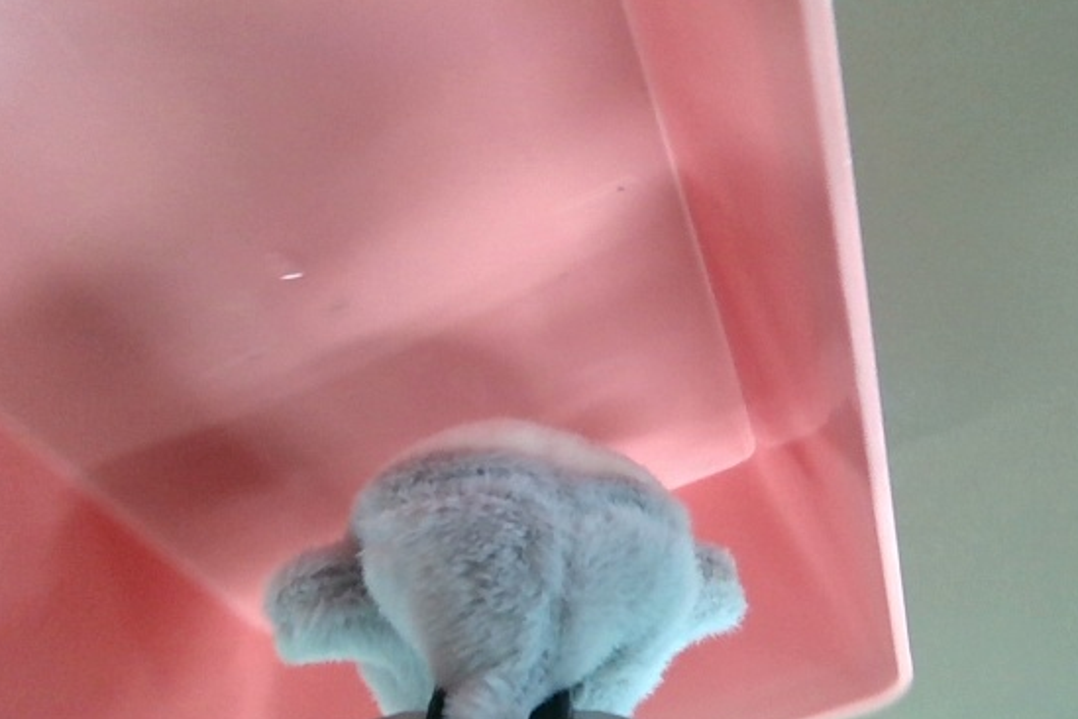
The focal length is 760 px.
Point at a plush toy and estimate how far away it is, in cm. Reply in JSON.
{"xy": [511, 568], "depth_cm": 13.4}
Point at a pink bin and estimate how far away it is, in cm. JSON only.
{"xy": [289, 201], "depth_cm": 20.0}
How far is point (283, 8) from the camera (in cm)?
17.1
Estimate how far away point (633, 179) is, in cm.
21.1
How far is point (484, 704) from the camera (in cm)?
12.5
